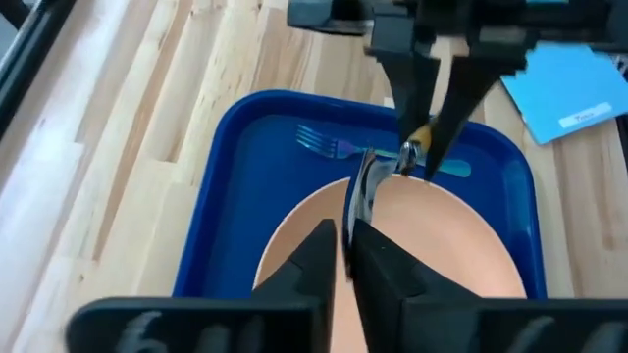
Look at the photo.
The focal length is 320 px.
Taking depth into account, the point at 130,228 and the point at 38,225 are 8.6cm apart.
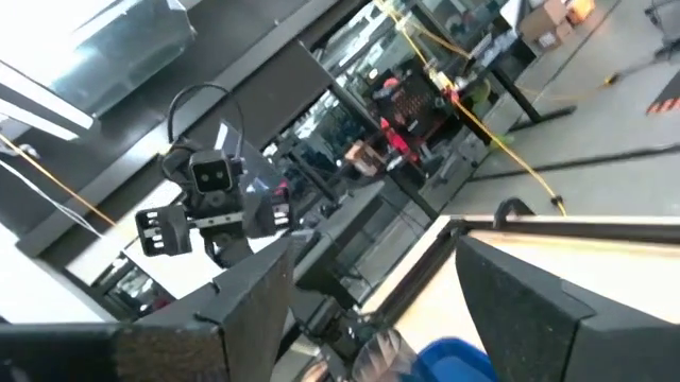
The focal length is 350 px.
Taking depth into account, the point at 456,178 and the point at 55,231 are 380.4cm apart.
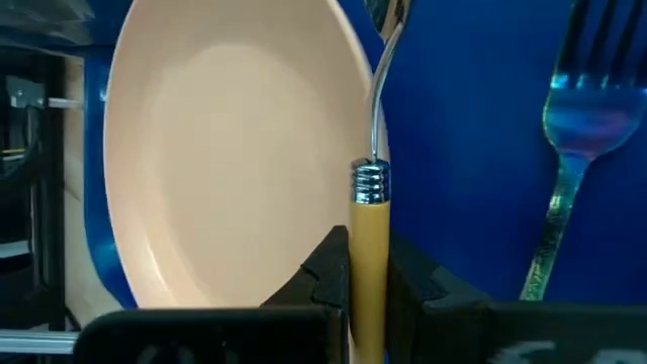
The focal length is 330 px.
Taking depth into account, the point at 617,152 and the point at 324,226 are 12.0cm apart.
